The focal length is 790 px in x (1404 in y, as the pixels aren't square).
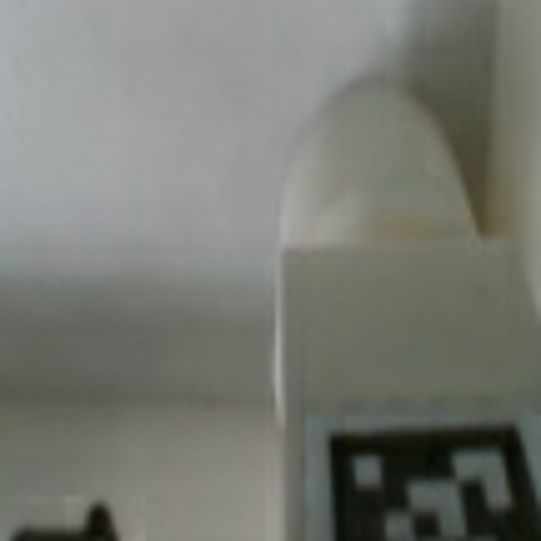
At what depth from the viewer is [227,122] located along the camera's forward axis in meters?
0.136

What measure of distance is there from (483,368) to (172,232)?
0.220 ft

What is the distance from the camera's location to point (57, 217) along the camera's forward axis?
14.1cm

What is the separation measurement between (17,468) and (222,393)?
35mm

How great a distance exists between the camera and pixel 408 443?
83 mm

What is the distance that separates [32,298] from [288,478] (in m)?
0.076

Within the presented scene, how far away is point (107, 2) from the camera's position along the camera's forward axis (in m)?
0.131

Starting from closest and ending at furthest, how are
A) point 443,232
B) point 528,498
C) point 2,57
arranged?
point 528,498 < point 443,232 < point 2,57

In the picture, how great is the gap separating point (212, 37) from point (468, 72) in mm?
43

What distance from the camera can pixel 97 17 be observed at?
0.432 feet

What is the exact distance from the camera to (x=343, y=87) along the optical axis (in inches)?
5.26

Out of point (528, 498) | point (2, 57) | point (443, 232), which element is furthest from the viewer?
point (2, 57)

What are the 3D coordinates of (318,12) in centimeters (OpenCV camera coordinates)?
(0.8, -2.4, 13.0)

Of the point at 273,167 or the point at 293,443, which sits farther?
the point at 273,167

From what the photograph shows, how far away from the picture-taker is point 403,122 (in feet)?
0.420

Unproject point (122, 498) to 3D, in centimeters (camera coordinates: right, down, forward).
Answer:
(-2.4, 2.1, 13.6)

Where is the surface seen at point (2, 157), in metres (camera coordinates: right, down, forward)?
(-0.045, -0.011, 0.138)

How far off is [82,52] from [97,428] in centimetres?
3.8

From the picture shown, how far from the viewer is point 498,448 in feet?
0.270

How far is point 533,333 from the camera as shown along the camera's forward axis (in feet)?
0.302

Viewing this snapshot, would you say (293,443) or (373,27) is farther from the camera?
(373,27)

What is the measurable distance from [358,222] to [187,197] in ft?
0.122
